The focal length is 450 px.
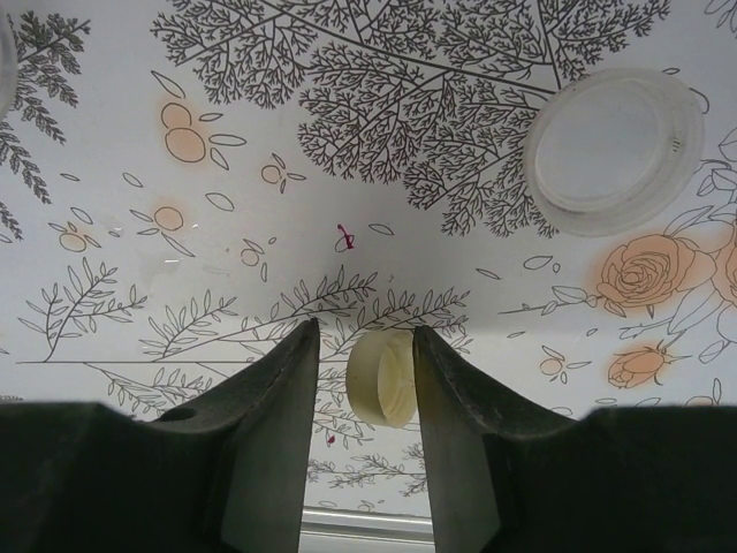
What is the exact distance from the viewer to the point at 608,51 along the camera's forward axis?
0.360 feet

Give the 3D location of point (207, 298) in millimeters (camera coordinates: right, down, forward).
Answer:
(-54, 8, 151)

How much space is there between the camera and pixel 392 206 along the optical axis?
0.434 ft

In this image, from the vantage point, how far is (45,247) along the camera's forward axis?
0.143 m

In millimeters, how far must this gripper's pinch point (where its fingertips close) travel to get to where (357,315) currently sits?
7

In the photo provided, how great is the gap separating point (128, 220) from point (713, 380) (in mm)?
206

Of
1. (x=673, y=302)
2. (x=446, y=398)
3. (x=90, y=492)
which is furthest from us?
(x=673, y=302)

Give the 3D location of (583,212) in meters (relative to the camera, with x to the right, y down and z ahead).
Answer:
(0.061, -0.018, 0.128)

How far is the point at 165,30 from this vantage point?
11.1 cm

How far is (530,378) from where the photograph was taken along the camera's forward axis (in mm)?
163

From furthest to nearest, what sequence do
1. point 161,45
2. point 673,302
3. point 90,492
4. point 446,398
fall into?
point 673,302 → point 161,45 → point 446,398 → point 90,492

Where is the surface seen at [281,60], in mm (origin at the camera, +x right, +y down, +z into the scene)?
(-22, -54, 113)

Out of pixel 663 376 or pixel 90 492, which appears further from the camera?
pixel 663 376

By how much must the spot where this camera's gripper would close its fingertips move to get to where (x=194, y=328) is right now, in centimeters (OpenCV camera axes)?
(-6.0, 0.0, 0.8)

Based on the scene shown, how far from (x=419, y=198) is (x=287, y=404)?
0.069 meters

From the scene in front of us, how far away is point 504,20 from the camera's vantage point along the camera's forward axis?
0.107m

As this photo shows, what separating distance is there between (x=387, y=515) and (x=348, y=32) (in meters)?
0.199

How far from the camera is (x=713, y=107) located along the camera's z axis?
11.5 centimetres

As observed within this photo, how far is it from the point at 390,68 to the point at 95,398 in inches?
6.48

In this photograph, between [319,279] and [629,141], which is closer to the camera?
[629,141]

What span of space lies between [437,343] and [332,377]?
0.060m

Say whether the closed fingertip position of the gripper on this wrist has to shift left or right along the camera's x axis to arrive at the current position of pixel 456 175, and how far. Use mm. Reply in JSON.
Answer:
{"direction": "right", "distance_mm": 26}

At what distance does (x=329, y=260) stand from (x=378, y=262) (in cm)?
1.5

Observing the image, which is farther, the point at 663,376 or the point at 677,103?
the point at 663,376

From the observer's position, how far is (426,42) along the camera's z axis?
0.110m

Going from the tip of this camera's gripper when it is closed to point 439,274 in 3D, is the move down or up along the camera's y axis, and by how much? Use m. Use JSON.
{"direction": "up", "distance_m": 0.019}

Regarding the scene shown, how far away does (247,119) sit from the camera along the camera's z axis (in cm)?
12.1
